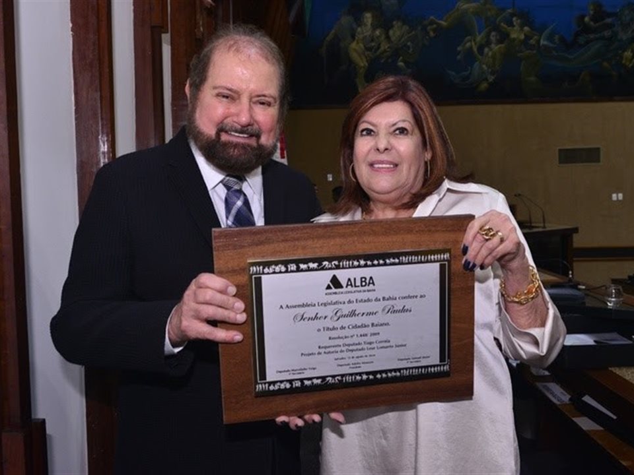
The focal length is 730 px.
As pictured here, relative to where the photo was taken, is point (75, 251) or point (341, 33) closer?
point (75, 251)

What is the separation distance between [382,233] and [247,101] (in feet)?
1.91

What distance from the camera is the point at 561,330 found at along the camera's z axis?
183 centimetres

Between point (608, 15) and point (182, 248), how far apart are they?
17.7 metres

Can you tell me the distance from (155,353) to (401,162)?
82 centimetres

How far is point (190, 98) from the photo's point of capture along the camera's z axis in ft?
6.45

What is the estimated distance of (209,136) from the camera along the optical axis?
1885 mm

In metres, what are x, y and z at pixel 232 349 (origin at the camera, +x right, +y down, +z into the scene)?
(-0.17, 0.23, 1.50)

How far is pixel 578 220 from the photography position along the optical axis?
16282mm

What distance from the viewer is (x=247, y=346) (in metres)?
1.50

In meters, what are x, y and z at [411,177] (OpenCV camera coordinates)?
(0.26, -0.16, 1.98)

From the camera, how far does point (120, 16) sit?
110 inches

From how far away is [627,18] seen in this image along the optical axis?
1709 cm

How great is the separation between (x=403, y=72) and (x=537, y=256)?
24.0ft

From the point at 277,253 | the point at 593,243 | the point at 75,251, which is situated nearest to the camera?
the point at 277,253

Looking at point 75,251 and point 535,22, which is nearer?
point 75,251

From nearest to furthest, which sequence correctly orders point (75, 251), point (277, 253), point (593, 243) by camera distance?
1. point (277, 253)
2. point (75, 251)
3. point (593, 243)

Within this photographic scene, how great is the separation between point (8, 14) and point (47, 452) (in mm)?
1115

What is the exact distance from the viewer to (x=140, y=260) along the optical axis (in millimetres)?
1783

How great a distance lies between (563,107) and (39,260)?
16.4 metres

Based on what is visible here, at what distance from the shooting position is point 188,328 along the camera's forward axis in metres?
1.51

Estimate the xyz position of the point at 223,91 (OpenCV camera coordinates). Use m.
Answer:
(-0.24, -0.38, 1.86)

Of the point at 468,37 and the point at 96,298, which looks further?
the point at 468,37
